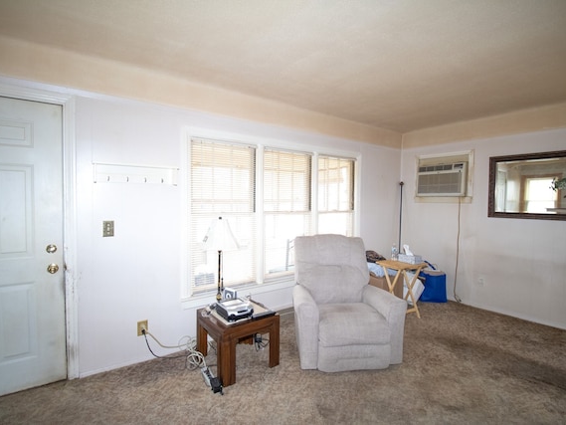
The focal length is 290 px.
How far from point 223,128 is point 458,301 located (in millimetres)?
3963

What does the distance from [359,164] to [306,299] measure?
2.47 meters

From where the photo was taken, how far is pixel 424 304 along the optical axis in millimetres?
4135

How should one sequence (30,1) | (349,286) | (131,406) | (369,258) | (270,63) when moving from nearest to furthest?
(30,1)
(131,406)
(270,63)
(349,286)
(369,258)

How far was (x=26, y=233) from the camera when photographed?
2.19 meters

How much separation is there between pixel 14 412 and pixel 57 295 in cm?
77

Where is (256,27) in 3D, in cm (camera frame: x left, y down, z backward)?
(17, -119, -188)

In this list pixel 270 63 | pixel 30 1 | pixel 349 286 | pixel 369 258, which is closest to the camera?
pixel 30 1

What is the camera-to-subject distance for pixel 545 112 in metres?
3.47

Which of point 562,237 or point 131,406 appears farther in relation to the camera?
point 562,237

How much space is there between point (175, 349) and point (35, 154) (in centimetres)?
200

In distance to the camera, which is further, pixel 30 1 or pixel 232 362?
pixel 232 362

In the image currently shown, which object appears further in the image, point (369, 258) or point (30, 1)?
point (369, 258)

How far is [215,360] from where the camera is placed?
8.60 ft

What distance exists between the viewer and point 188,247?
2.82 metres

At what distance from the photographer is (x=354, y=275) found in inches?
118

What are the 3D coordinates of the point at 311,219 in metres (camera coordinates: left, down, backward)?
(-0.38, 0.09, -3.85)

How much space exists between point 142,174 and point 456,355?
329cm

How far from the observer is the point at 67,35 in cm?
199

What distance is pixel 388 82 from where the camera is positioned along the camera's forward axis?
2770 mm

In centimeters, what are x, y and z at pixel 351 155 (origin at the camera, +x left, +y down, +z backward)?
(-98, -82, -423)

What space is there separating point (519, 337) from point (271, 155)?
3.33 m

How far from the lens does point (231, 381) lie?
2255 millimetres
